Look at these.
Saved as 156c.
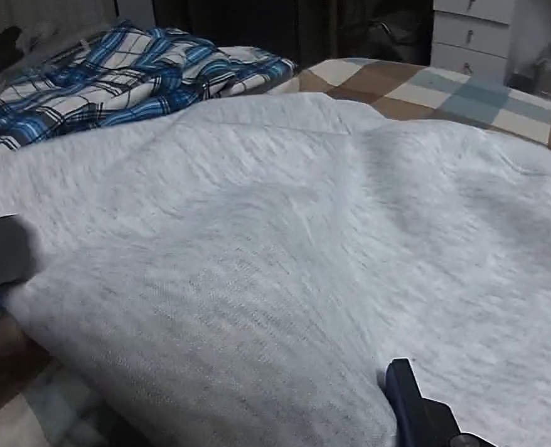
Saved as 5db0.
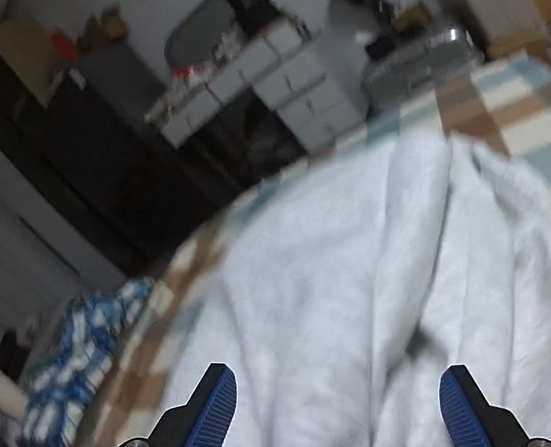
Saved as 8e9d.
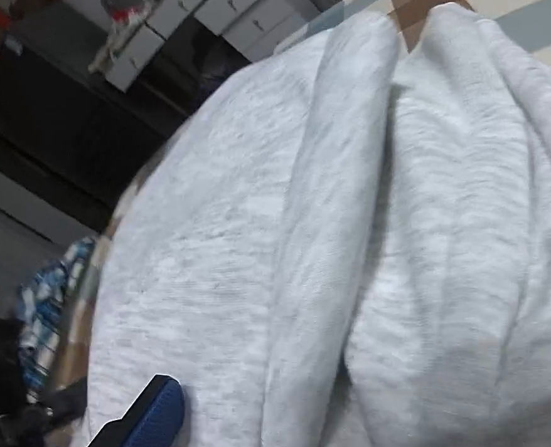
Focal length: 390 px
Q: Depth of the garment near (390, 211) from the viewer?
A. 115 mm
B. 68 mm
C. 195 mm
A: A. 115 mm
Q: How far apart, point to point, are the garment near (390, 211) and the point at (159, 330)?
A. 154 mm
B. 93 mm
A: B. 93 mm
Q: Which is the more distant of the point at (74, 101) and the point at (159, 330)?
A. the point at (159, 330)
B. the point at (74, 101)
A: B. the point at (74, 101)
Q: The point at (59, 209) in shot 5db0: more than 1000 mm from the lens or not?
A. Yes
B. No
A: A. Yes
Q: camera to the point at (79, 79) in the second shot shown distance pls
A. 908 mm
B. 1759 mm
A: B. 1759 mm
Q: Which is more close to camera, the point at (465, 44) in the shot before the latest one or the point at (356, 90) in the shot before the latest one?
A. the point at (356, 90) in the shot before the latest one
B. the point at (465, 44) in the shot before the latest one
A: B. the point at (465, 44) in the shot before the latest one
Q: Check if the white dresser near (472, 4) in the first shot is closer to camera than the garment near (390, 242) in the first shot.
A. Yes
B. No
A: B. No
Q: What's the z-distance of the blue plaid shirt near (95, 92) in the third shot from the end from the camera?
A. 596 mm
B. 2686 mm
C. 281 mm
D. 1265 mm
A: C. 281 mm
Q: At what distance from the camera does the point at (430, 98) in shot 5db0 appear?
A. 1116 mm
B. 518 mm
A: B. 518 mm
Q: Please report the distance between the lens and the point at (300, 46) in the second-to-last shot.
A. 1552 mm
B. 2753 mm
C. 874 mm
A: A. 1552 mm
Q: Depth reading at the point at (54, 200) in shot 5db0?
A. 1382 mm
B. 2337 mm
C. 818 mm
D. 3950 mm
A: B. 2337 mm
